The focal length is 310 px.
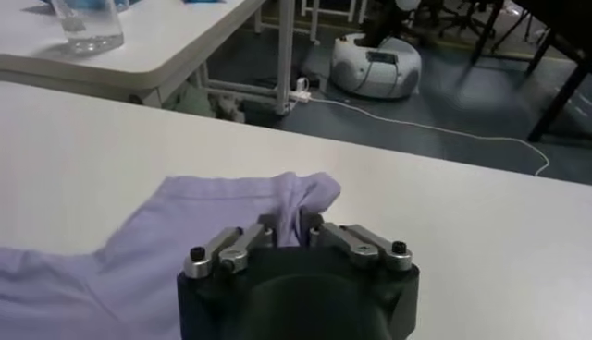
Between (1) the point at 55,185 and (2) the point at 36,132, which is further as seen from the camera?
(2) the point at 36,132

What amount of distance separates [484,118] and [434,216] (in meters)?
2.046

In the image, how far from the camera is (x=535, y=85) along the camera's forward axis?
2.374m

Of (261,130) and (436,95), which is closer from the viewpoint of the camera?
(261,130)

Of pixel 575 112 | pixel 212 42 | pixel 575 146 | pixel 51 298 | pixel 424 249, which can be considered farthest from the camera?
pixel 575 112

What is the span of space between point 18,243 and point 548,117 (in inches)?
83.71

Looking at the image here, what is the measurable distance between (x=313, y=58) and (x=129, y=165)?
7.384 ft

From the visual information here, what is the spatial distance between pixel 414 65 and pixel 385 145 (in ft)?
2.077

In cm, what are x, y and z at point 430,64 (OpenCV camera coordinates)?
(107.2, -89.3, 249.2)

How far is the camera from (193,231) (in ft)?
0.814

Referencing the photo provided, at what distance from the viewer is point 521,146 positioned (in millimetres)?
1749

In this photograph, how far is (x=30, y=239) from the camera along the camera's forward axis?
20.1cm

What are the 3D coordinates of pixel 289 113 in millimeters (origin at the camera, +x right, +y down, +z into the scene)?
(-59, -347, 1765)

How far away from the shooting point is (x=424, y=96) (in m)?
2.081

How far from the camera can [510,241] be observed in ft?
0.781

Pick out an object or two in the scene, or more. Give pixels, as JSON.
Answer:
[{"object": "bunched sleeve", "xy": [301, 195]}]

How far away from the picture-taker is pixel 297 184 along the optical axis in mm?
268

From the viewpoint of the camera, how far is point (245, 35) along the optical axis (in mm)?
2515
